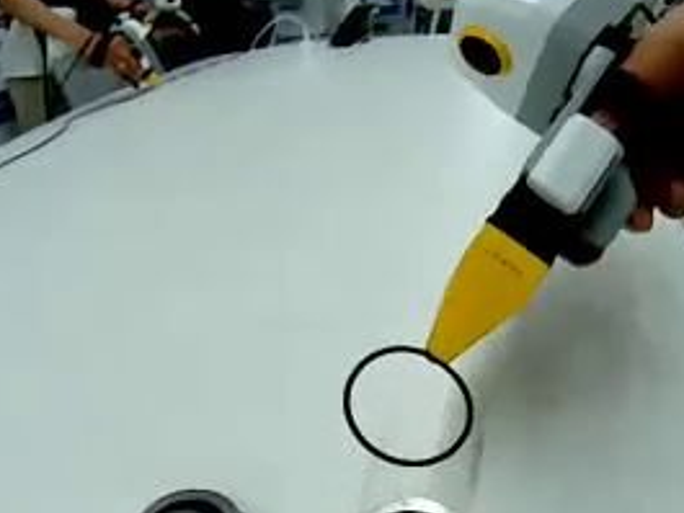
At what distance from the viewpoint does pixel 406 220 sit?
0.38m

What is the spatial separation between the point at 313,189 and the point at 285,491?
299 millimetres

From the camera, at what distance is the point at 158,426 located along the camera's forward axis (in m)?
0.23

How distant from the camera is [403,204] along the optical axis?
15.83 inches

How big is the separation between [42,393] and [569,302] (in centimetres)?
28.6

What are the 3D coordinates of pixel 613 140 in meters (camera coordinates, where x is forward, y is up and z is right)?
(0.168, 0.043, 0.091)

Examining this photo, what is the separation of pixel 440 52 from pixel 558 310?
100.3 cm

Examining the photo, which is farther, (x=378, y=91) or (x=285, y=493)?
(x=378, y=91)

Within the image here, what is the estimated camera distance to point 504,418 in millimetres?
205

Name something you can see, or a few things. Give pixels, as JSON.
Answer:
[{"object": "thin black rubber ring", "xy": [409, 406]}]

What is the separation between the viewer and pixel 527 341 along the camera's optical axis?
247 millimetres

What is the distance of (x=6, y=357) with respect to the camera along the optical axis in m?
0.29

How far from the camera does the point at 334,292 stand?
0.30 meters

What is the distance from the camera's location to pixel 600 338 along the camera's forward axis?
0.24 meters

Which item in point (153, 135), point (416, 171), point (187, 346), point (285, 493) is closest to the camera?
point (285, 493)

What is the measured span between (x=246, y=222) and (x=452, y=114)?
0.34 meters

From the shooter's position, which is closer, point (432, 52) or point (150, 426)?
point (150, 426)

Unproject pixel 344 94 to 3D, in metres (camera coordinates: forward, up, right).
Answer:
(0.802, 0.247, 0.002)
